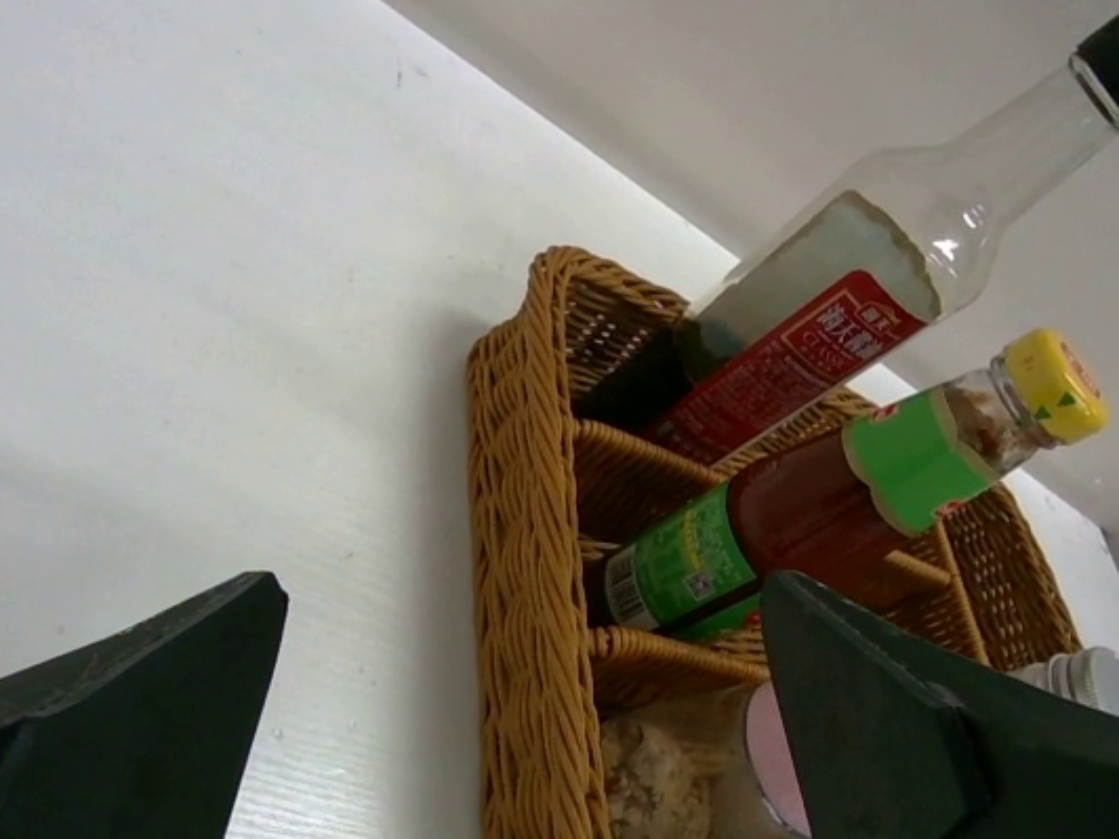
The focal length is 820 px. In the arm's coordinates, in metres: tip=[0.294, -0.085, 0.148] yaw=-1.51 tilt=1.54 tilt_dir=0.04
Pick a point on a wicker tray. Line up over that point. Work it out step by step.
Wicker tray: pixel (562, 486)
Spot straight below the gripper: (249, 789)
Error right in the picture ≈ 0.064 m
Error up in the picture ≈ 0.098 m
Picture right, in the arm's axes = (cos(yaw), sin(yaw)) = (cos(-1.51), sin(-1.51)) = (0.061, -0.998)
Picture up, in the arm's axes = (-sin(yaw), cos(yaw)) = (0.998, 0.061)
Move = error right × picture right + error up × picture up = 0.064 × (0.061, -0.998) + 0.098 × (0.998, 0.061) = (0.102, -0.058) m
Target = tip + move = (0.294, -0.085) + (0.102, -0.058) = (0.396, -0.143) m
Length of the move = √(0.102² + (-0.058)²) = 0.117 m
Lined up to begin with (within 0.02 m)? 0.117 ≥ 0.02, so no
